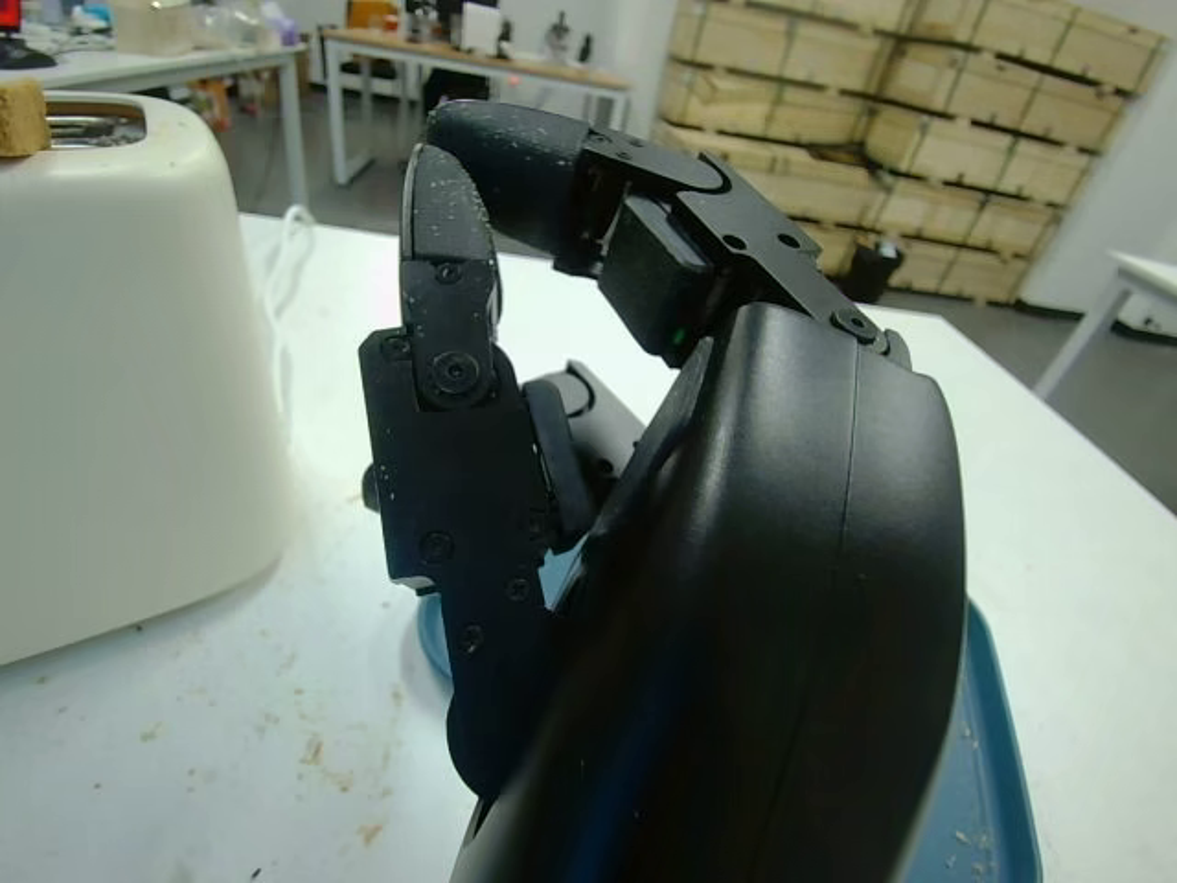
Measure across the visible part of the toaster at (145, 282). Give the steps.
Physical span ≈ 17.8 cm
Opposite edges: (145, 98), (145, 617)
Apparent span = 617 - 98 = 519 px
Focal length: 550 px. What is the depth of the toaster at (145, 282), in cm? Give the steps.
Depth = focal length × physical span / apparent span = 550 × 17.8 / 519 = 18.9 cm
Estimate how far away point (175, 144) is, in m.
0.154
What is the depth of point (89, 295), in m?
0.144
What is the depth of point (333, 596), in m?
0.232
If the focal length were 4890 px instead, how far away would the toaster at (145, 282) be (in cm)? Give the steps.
Depth = focal length × physical span / apparent span = 4890 × 17.8 / 519 = 167.7 cm
